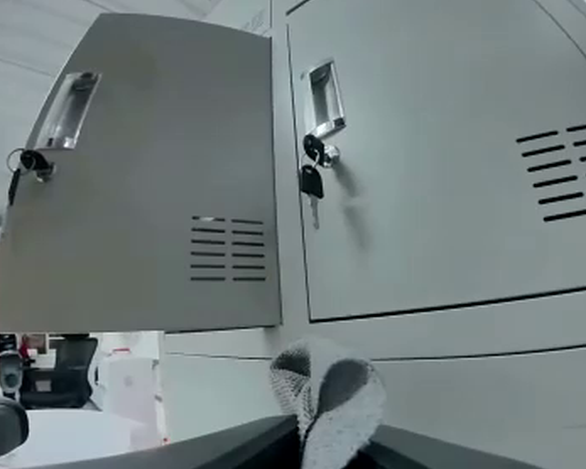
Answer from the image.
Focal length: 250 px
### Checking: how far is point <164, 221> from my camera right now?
8.4 inches.

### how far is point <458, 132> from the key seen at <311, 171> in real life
4.4 inches.

